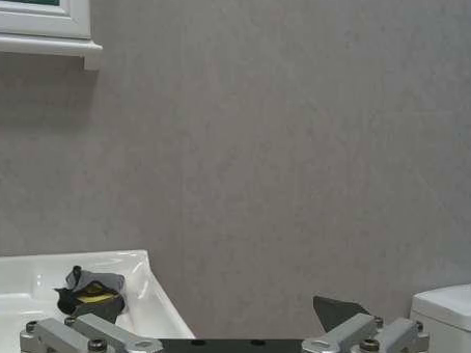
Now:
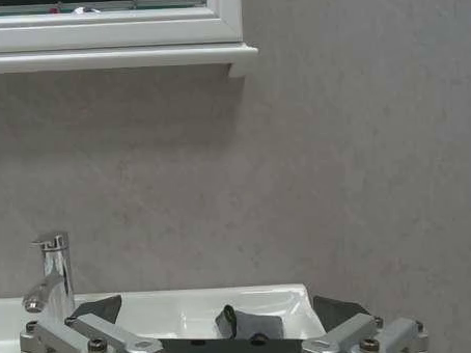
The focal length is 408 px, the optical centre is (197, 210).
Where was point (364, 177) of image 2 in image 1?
[198, 162]
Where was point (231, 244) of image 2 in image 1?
[84, 215]
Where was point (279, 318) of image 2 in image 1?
[122, 276]
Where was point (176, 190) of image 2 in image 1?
[34, 165]
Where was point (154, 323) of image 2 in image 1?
[9, 283]
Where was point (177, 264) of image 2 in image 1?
[34, 232]
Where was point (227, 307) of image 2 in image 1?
[76, 268]
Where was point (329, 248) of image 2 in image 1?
[169, 220]
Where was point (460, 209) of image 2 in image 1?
[272, 191]
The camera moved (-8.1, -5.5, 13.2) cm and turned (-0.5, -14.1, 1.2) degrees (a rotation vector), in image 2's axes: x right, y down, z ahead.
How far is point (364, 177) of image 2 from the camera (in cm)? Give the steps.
Same point in image 1: (198, 162)
Lens distortion: small
With the camera's turn undone = (198, 162) rotated by (0.5, 14.1, -1.2) degrees = (299, 156)
Parallax in x = 299 - 364 = -65 px
Pixels from centre = 299 - 197 = 102 px
Depth = (focal length * move right - pixels from centre * move ahead) / parallax = (408 * (-8.1) - 102 * 13.2) / (-65) = (-3304.8 - 1346.4) / (-65) = -4651.2 / (-65) = 71.6 cm
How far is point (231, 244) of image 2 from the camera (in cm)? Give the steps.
Same point in image 1: (84, 215)
Lens distortion: small
With the camera's turn undone = (84, 215) rotated by (0.5, 14.1, -1.2) degrees = (187, 213)
Parallax in x = 187 - 231 = -44 px
Pixels from centre = 187 - 197 = -10 px
Depth = (focal length * move right - pixels from centre * move ahead) / parallax = (408 * (-8.1) - (-10) * 13.2) / (-44) = (-3304.8 - (-132)) / (-44) = -3172.8 / (-44) = 72.1 cm
